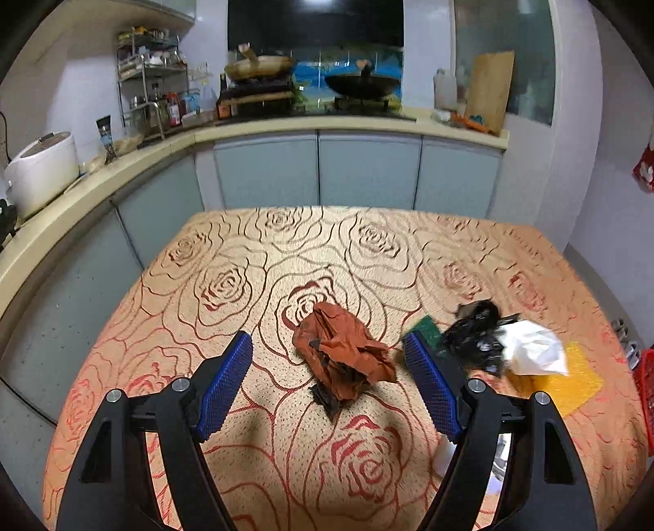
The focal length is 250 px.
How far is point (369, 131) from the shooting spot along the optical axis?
0.738 meters

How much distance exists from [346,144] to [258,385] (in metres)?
0.789

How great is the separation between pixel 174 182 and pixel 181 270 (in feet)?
1.722

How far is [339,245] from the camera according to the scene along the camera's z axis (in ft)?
1.019

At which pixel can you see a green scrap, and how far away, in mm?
[427,327], 152 mm

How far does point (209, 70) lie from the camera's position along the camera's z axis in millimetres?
899

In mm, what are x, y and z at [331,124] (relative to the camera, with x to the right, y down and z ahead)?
(16, -477, 718)

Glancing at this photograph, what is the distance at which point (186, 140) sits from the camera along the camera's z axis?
2.106ft

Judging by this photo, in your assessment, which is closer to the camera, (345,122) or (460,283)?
(460,283)

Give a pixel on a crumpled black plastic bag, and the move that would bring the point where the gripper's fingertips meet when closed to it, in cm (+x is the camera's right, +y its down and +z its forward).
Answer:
(476, 337), offset (9.4, 0.7, 0.4)

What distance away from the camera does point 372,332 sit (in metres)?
0.209

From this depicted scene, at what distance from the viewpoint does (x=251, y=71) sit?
701 mm

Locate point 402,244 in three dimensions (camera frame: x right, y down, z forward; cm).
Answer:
(9.7, -3.5, 31.4)

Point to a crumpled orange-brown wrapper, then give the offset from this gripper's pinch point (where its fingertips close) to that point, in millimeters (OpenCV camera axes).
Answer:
(341, 353), offset (9, 12, 9)

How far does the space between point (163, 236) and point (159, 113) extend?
1.862 ft

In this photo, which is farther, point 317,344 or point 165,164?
point 165,164

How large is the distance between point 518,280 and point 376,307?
199 millimetres

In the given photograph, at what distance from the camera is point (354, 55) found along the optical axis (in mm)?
931

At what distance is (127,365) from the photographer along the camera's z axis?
170mm

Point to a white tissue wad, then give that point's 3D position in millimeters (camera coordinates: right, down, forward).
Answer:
(534,347), at (156, 57, 135)

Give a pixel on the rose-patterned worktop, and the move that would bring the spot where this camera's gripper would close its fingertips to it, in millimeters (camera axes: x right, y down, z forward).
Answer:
(245, 261), offset (-95, -47, 157)

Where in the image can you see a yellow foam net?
(572, 382)

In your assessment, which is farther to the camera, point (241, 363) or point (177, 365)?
point (177, 365)
